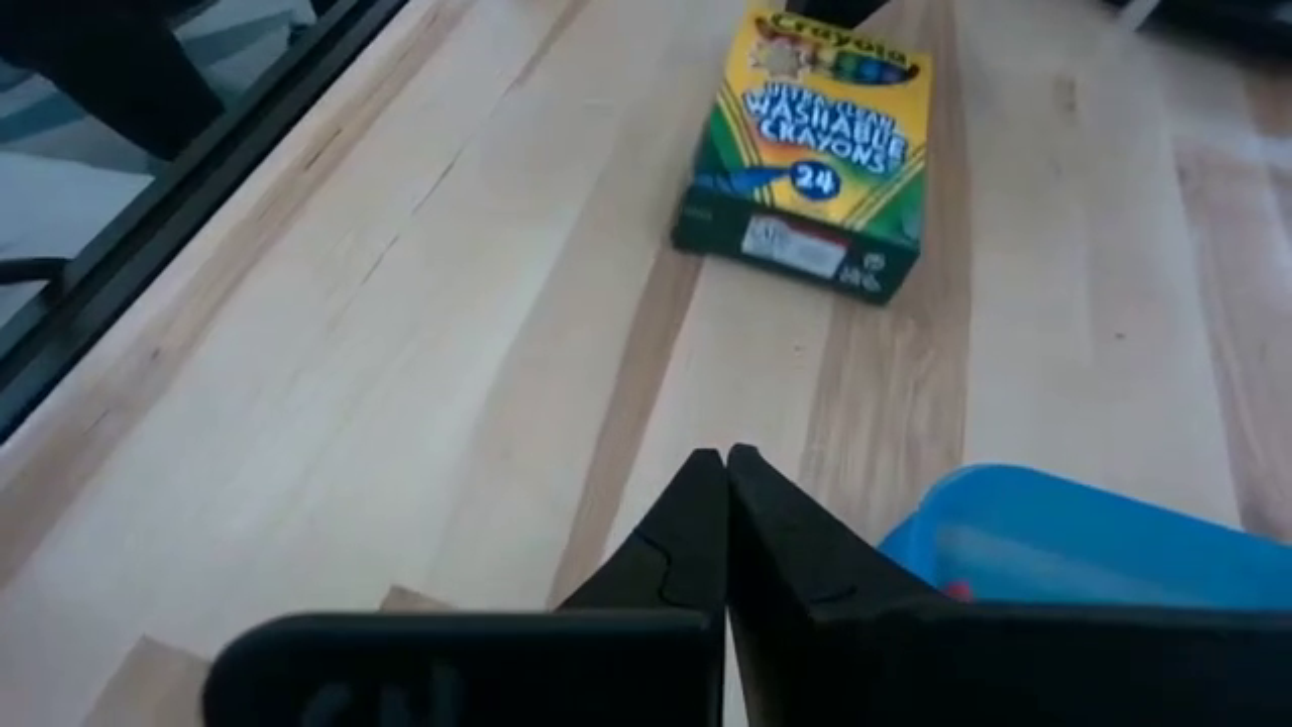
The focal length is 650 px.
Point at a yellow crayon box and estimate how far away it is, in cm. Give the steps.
Pixel: (804, 190)
Opposite edges: (708, 123), (922, 183)
Size in pixels = sqrt((922 - 708)**2 + (183 - 123)**2) = 222 px
Real size ~ 6.8 cm
Distance = focal length * real size / size in pixels = 650 * 6.8 / 222 = 19.9 cm
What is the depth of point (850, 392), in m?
0.194
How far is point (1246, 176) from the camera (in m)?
0.278
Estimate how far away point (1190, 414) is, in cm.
21.0
